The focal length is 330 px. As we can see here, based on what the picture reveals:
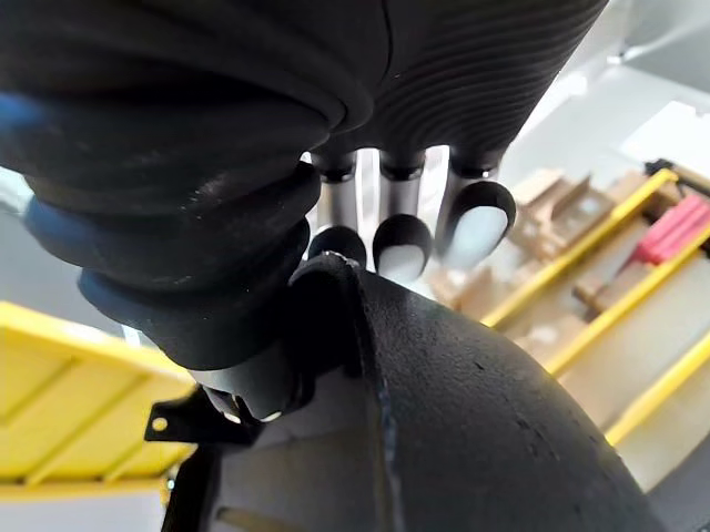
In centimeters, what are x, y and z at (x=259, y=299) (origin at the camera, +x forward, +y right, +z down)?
(6.6, -1.7, 0.4)

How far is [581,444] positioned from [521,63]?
74mm

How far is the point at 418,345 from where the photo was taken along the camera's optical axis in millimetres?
67

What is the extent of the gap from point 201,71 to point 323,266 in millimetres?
48

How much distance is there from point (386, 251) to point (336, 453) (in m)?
0.08

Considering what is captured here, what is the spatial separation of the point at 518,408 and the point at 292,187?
0.203 feet

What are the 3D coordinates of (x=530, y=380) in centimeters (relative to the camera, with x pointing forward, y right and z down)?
(7.3, 4.1, 2.2)

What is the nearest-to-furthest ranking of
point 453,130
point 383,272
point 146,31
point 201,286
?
point 146,31, point 201,286, point 453,130, point 383,272

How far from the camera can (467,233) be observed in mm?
116

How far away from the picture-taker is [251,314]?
67 mm

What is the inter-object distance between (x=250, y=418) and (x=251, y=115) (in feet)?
0.31

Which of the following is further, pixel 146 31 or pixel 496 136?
pixel 496 136

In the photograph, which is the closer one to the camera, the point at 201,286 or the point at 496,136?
the point at 201,286

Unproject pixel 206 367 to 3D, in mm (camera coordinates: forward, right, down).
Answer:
(74, -30, 19)

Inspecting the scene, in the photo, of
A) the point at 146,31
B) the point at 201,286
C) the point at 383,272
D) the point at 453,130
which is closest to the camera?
the point at 146,31

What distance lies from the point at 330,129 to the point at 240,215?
25 mm

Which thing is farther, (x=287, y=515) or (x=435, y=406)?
(x=287, y=515)

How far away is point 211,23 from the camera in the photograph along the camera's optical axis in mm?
41

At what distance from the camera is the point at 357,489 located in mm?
58

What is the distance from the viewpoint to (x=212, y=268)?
0.199ft

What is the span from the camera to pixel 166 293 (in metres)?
0.06

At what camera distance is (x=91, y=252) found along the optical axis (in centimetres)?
5.5

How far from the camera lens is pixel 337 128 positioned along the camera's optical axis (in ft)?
0.23
